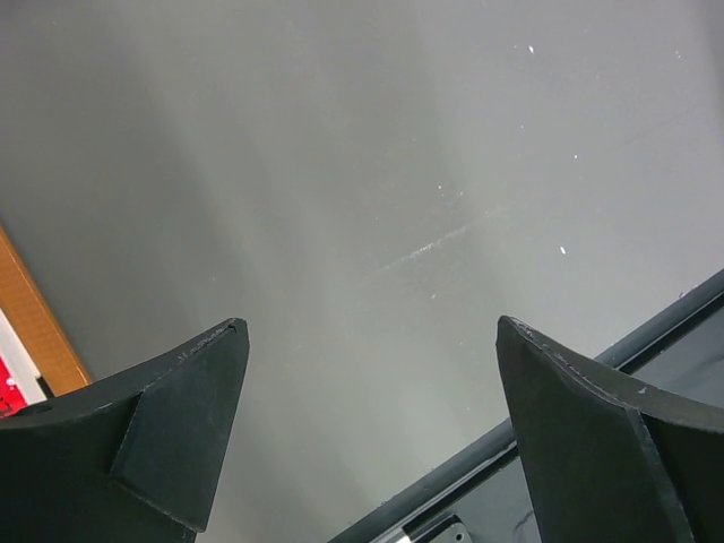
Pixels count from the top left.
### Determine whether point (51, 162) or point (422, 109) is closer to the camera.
Point (51, 162)

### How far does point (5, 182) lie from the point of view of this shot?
~28.0 centimetres

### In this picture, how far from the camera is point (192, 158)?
~31.4 centimetres

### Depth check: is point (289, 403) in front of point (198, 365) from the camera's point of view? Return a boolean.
False

